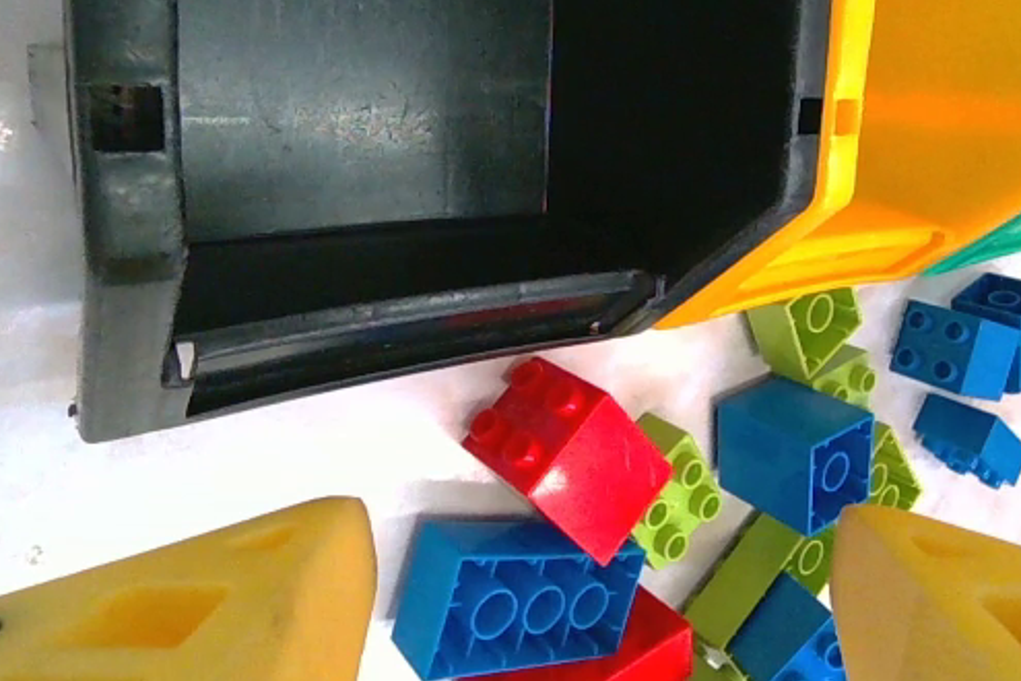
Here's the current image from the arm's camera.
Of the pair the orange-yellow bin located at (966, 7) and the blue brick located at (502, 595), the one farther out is the orange-yellow bin.
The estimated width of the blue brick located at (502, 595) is 3.7 cm.
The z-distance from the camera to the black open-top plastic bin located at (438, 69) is 18.6 cm.
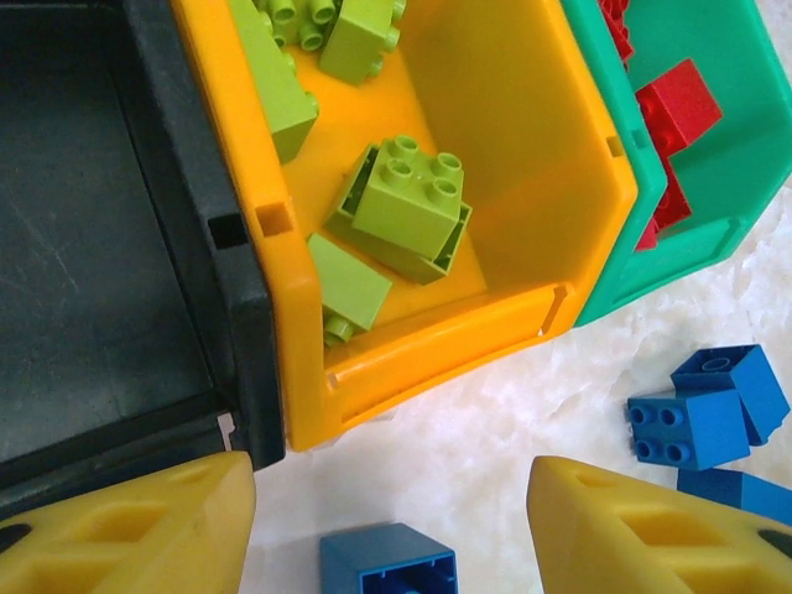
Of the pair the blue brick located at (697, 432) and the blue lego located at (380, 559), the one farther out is the blue brick.
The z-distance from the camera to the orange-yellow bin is 18.3 cm.
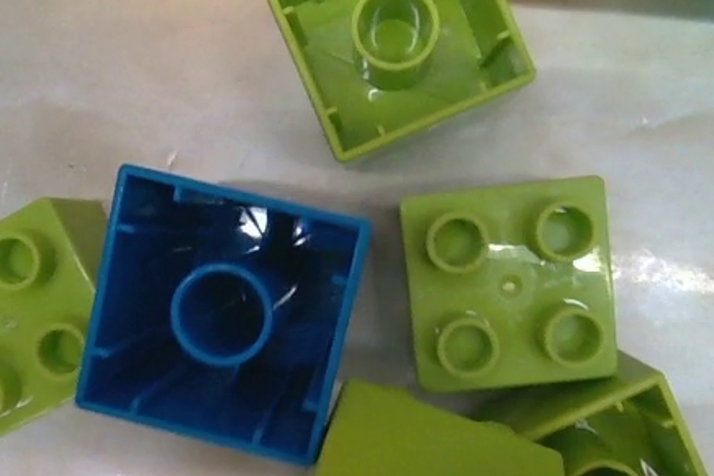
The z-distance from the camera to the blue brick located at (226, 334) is 9.0 cm.
